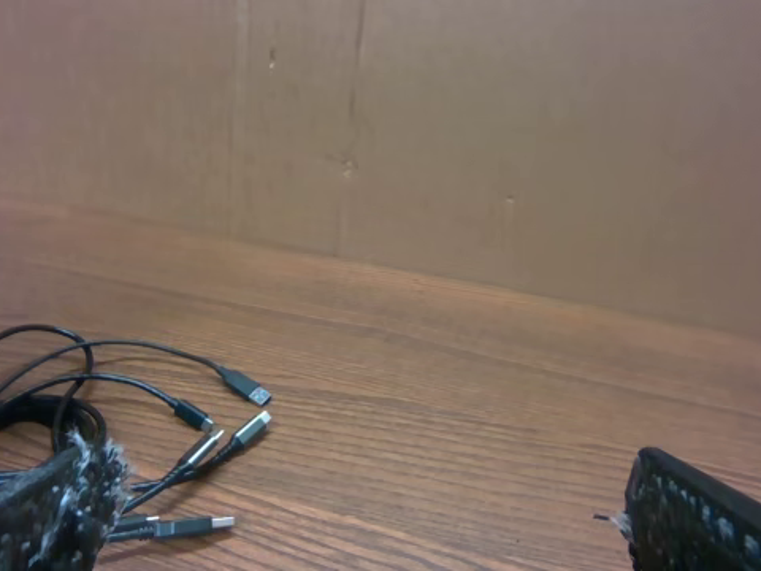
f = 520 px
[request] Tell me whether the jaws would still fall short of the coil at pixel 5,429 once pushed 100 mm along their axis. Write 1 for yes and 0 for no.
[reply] 1
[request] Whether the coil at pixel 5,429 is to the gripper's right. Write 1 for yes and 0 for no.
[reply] 0
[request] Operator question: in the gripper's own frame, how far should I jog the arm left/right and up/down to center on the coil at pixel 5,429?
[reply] left by 246 mm, down by 155 mm
